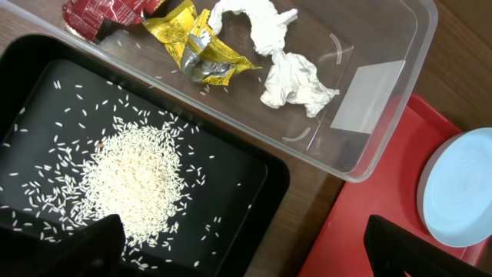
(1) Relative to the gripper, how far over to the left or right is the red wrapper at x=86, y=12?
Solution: 14 cm left
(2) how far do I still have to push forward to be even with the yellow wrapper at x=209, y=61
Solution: 19 cm
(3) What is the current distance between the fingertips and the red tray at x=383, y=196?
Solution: 33 cm
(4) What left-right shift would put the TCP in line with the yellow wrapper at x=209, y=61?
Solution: 4 cm left
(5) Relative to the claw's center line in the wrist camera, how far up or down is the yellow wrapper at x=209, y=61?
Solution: 3 cm up
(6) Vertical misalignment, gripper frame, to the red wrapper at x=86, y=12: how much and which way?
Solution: 8 cm up
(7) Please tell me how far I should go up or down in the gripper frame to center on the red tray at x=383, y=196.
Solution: 16 cm down
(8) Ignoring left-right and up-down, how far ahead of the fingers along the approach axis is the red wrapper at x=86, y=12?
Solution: 17 cm
